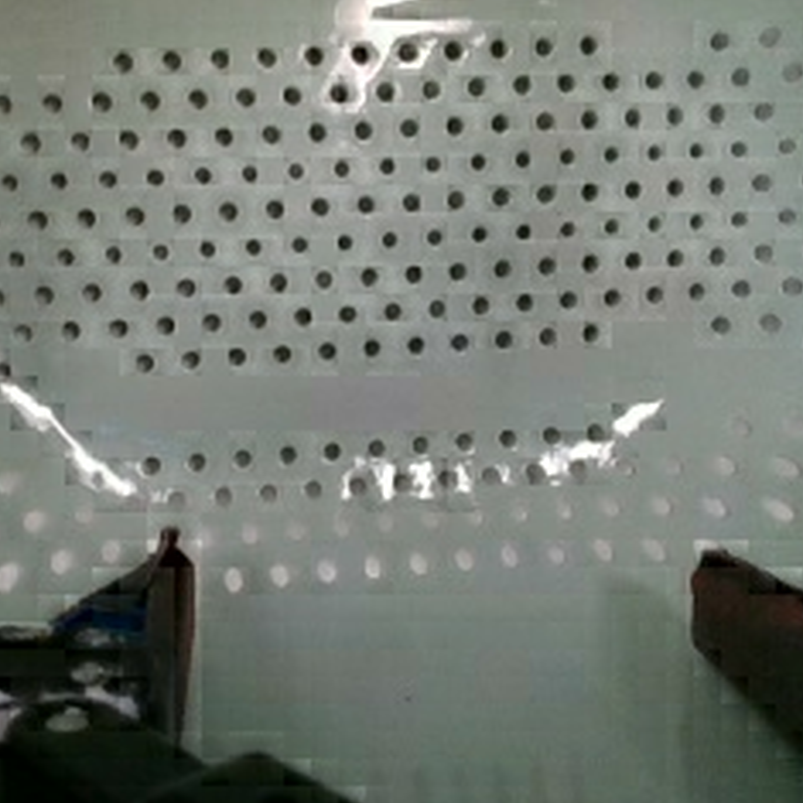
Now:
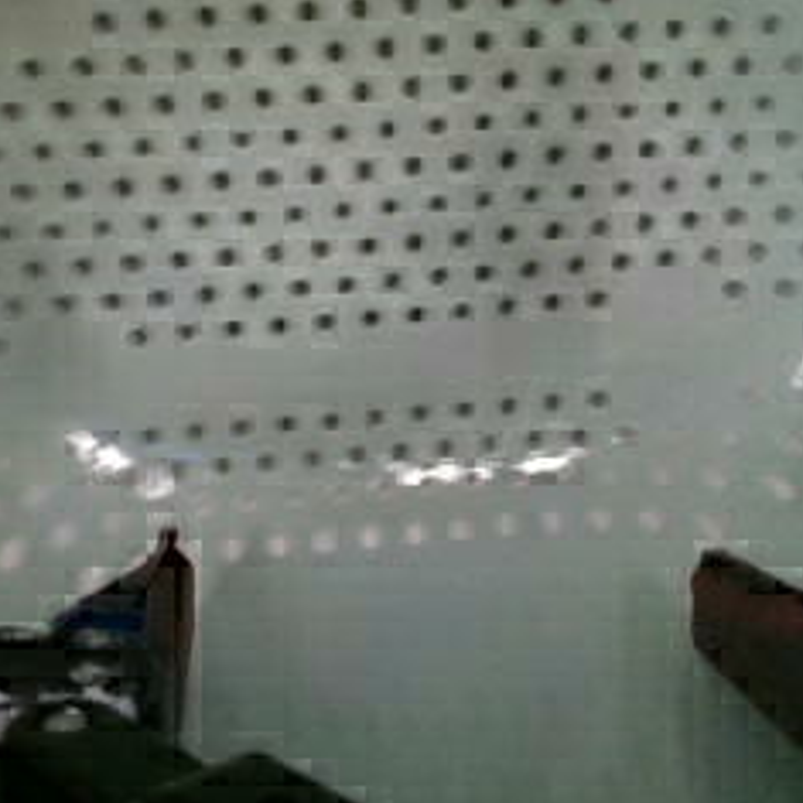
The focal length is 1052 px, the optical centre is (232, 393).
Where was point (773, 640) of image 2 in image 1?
on the gripper
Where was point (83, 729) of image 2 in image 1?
on the gripper
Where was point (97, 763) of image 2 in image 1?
on the gripper
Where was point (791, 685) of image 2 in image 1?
on the gripper
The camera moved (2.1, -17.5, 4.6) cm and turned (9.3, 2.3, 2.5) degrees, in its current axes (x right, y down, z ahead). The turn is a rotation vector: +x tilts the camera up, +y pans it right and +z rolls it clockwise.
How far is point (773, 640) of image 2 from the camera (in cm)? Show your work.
In image 1: it moves with the camera, so can't triangulate
Estimated depth ≈ 14.7 cm
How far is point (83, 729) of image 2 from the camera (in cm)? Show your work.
In image 1: it moves with the camera, so can't triangulate
Estimated depth ≈ 10.0 cm
